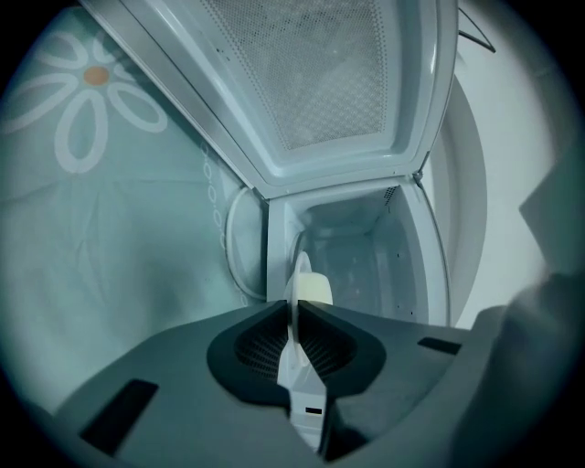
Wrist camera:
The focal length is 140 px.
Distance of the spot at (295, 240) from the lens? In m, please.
0.224
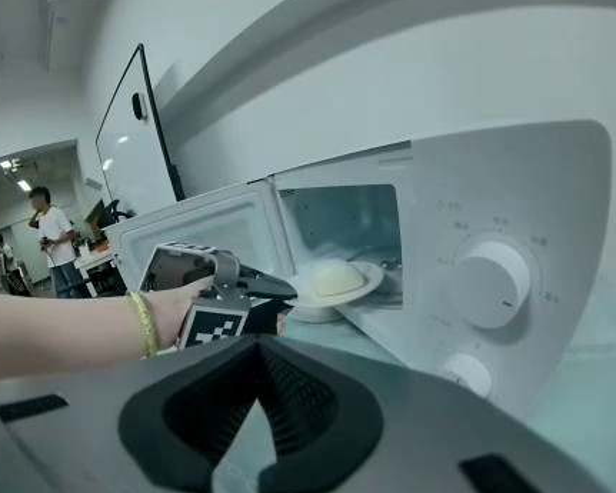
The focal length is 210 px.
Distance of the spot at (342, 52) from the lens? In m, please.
0.522
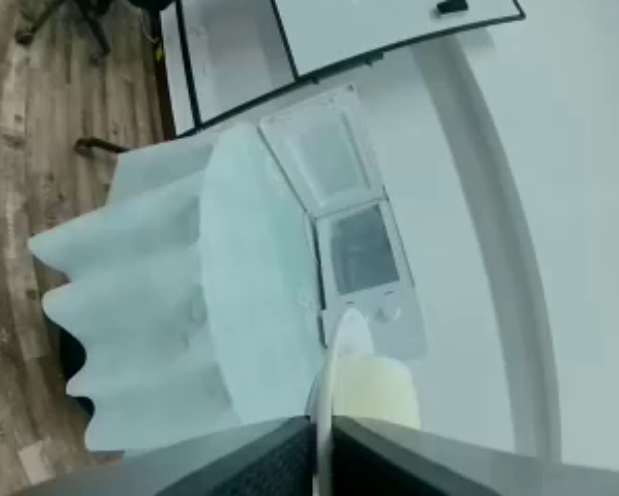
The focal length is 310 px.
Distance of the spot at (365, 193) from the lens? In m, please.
0.941
